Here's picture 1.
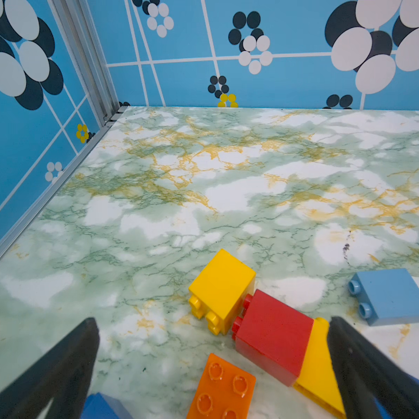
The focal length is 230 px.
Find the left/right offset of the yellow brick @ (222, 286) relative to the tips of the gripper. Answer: Right: 0.4 inches.
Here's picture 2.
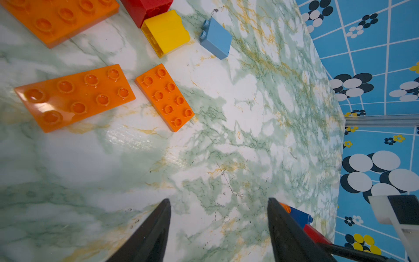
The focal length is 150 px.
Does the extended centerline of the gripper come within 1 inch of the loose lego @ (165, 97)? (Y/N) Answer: N.
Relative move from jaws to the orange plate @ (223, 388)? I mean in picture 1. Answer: Right: 0.4 inches; down: 2.8 inches; forward: 0.6 inches.
